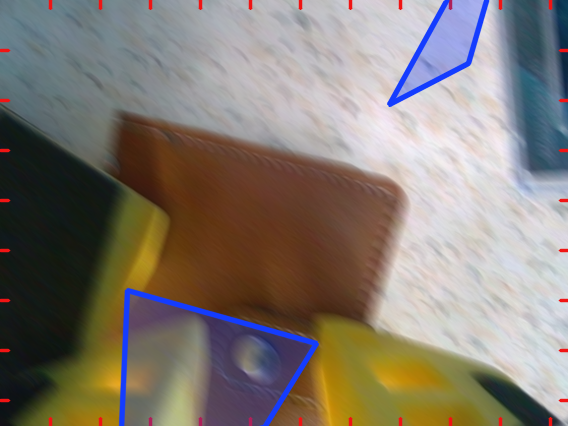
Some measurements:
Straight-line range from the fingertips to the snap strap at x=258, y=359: 10 mm.
